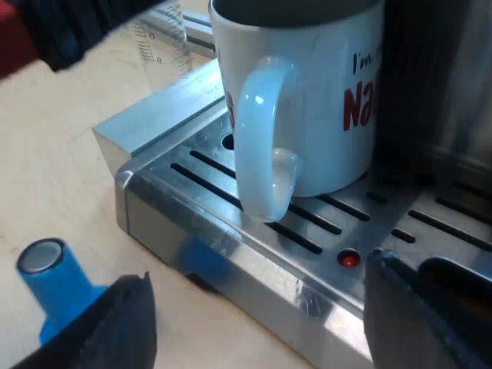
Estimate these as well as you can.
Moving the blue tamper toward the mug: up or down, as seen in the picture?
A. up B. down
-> A. up
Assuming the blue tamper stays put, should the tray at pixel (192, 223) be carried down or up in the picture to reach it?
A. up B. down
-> B. down
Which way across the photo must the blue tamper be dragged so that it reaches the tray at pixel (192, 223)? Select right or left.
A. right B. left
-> A. right
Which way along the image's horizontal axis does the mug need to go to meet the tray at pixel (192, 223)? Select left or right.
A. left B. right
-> A. left
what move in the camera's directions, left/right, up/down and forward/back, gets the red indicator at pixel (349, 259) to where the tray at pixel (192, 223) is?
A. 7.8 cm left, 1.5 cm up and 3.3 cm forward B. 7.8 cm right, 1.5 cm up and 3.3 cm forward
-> A. 7.8 cm left, 1.5 cm up and 3.3 cm forward
